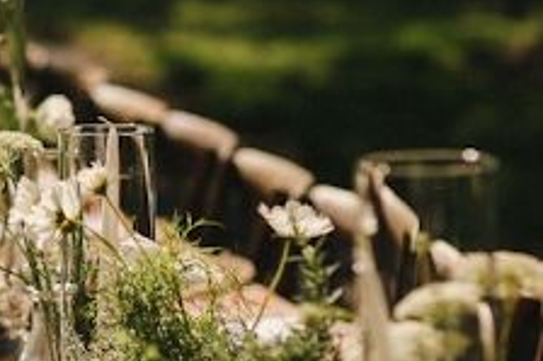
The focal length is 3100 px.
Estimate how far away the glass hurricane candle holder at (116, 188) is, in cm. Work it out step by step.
Edge pixels: (110, 121), (110, 241)
Actual size: about 15.9 cm
Size in the image = 241 - 121 = 120 px
Depth = focal length * actual size / size in the image = 3100 * 15.9 / 120 = 410.8 cm
